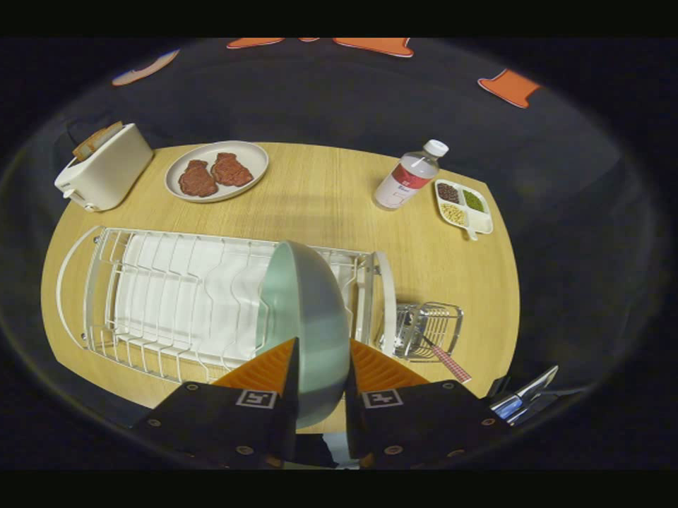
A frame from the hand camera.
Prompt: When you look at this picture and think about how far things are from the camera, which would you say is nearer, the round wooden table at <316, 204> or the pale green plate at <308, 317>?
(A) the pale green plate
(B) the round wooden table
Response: (A) the pale green plate

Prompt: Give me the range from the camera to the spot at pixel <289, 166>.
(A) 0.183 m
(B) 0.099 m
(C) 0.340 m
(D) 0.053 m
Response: (C) 0.340 m

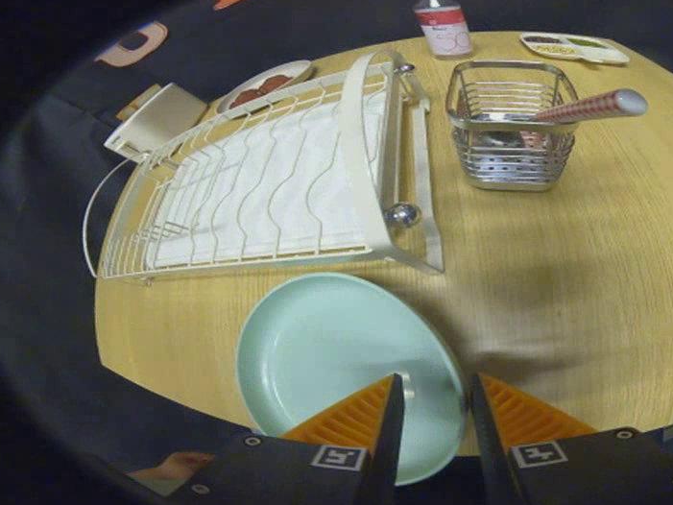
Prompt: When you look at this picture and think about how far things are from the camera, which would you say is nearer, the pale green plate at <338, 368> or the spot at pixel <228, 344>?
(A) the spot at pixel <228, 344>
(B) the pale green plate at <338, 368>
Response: (B) the pale green plate at <338, 368>

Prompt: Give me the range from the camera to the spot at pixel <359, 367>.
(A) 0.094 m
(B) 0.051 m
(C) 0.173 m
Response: (C) 0.173 m

